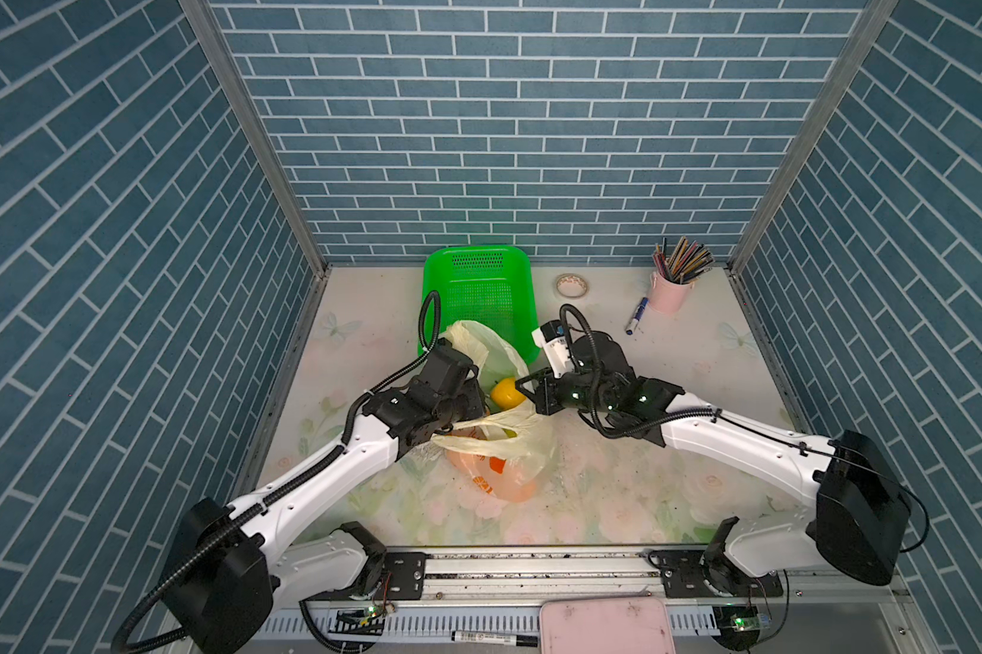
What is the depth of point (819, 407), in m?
0.954
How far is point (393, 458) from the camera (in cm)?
55.3
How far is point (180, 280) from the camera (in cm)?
74.6
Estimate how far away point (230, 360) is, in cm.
88.4
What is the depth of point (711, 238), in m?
1.212
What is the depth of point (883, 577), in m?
0.426
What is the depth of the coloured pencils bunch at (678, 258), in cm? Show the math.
Edges: (660, 276), (696, 241)
True size: about 12.0 cm
Size in the image = sqrt((696 - 660)^2 + (276 - 241)^2) = 50 px
Focal length: about 440 px
Distance from the camera = focal length * true size / size in the image = 440 * 12.0 / 50 = 105.6 cm
